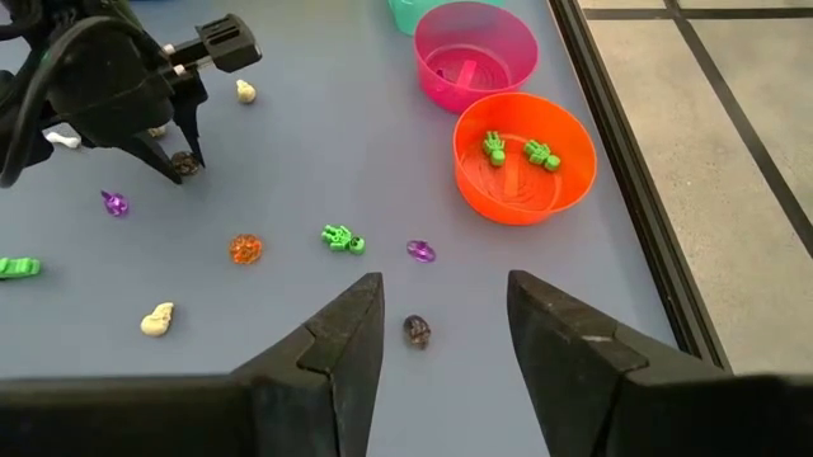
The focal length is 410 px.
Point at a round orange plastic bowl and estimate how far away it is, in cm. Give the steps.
Pixel: (515, 192)
Opposite edges: (455, 158), (596, 158)
Span in pixels = 596 - 455 = 141 px
Physical span ~ 11.6 cm
Depth = focal length * physical span / span in pixels = 410 * 11.6 / 141 = 33.7 cm
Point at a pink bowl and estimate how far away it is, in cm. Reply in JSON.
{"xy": [475, 42], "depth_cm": 43.0}
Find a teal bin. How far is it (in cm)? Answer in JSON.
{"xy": [404, 20], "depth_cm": 43.2}
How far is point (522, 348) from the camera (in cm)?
9.4
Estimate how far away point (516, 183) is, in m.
0.37
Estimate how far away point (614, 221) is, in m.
0.36
